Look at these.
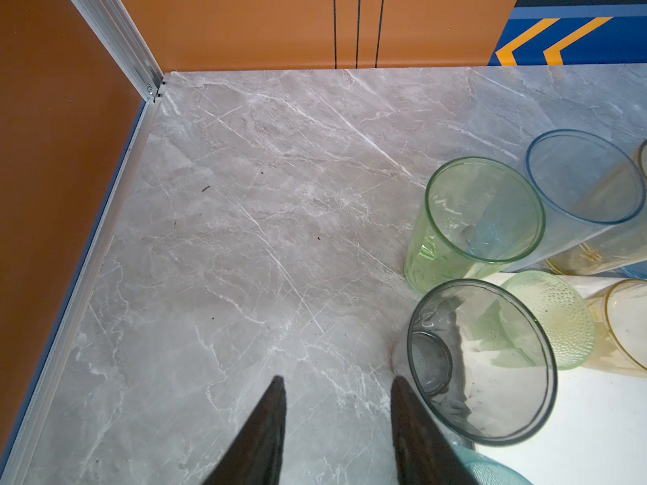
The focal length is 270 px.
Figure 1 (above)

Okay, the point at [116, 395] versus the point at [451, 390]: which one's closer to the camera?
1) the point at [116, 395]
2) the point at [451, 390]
2)
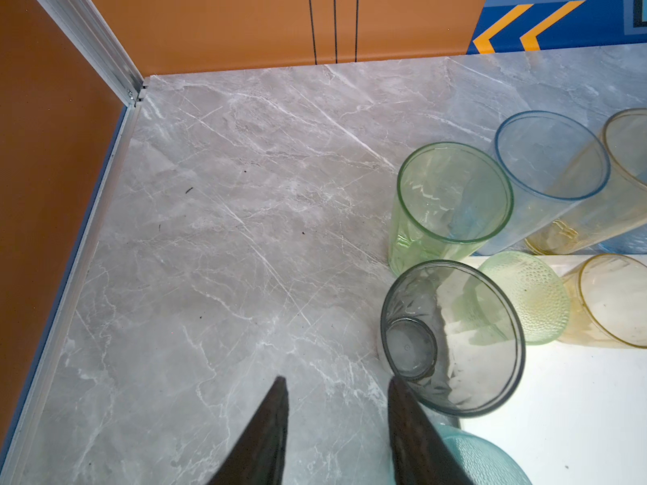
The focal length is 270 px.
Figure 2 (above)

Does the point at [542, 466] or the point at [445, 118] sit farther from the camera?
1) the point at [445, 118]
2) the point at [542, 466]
1)
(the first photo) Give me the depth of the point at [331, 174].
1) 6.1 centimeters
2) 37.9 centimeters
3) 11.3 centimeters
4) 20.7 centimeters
2)
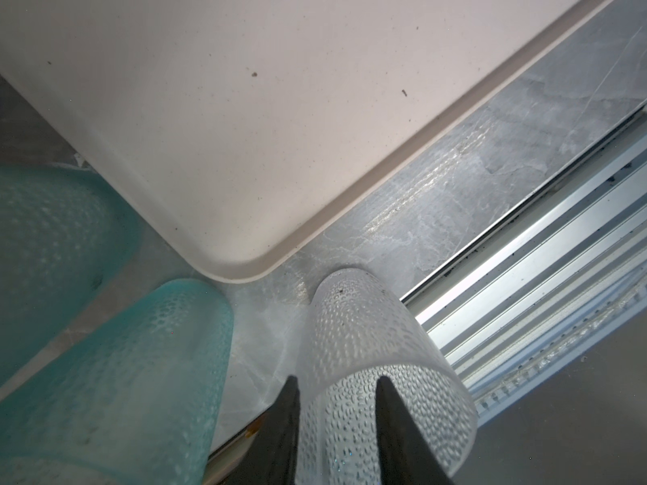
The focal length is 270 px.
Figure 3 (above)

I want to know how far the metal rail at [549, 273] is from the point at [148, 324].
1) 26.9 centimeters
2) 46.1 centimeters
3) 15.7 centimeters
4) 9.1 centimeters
1)
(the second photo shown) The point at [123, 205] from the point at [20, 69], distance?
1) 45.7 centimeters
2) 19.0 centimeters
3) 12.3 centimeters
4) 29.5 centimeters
2)
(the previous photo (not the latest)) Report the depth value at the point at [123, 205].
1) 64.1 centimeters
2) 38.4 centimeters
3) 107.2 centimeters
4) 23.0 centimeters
2)
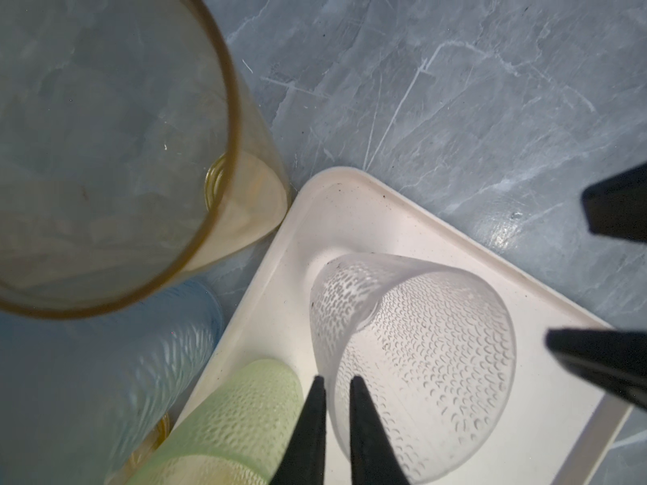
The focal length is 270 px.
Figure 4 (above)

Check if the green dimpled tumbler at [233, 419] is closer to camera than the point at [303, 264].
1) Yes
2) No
1)
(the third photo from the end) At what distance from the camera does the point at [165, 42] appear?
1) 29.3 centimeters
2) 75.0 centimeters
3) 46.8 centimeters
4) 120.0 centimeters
3)
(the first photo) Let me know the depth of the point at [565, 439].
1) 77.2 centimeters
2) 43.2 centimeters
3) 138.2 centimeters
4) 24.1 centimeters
4)
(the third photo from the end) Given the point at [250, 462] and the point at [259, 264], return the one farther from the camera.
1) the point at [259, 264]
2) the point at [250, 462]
1)
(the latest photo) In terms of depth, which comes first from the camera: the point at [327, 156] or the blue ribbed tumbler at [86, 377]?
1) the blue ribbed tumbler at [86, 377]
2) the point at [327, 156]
1)
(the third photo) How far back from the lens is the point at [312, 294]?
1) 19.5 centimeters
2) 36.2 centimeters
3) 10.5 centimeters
1)
